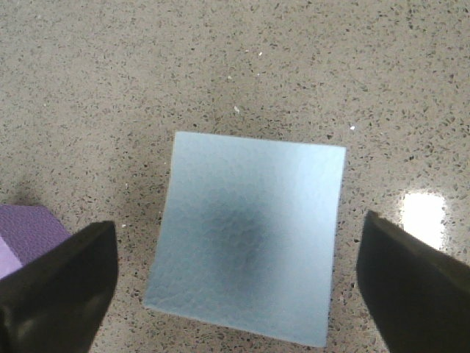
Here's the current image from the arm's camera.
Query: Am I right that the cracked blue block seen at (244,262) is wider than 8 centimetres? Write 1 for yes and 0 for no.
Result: 0
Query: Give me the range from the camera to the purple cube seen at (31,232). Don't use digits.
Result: Twenty-three centimetres.
